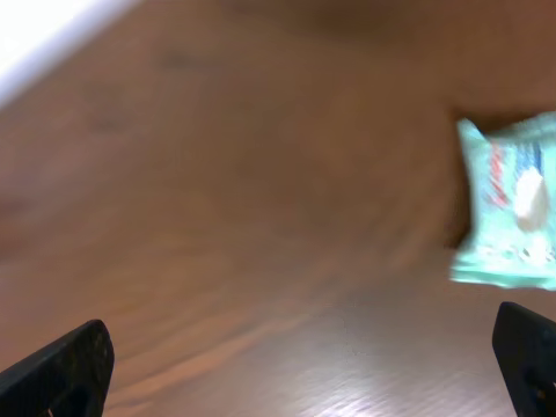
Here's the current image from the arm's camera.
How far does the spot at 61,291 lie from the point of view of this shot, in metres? 0.381 m.
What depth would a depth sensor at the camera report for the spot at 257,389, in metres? 0.335 m.
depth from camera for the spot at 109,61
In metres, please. 0.365 m.
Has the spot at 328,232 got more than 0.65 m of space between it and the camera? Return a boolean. False
